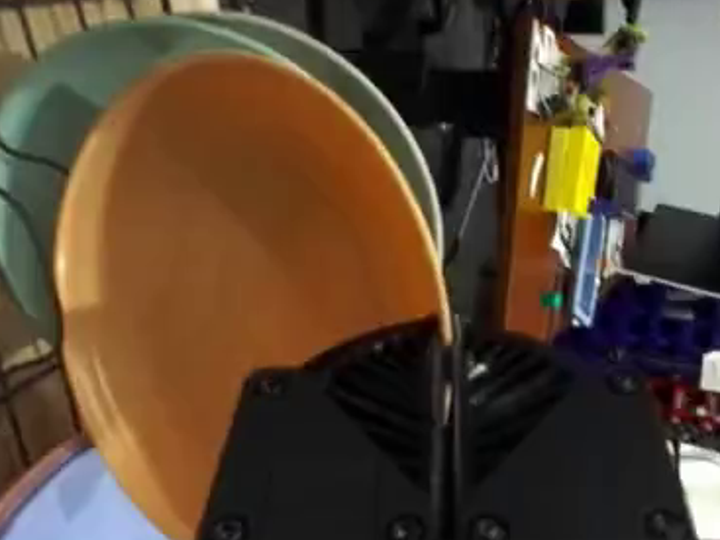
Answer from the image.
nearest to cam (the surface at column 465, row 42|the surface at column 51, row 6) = the surface at column 51, row 6
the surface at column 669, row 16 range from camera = 3.31 m
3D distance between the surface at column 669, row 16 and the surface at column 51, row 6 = 3.56 m
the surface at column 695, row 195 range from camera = 3.54 m
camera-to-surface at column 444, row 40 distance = 2.92 m
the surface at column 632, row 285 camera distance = 4.01 m
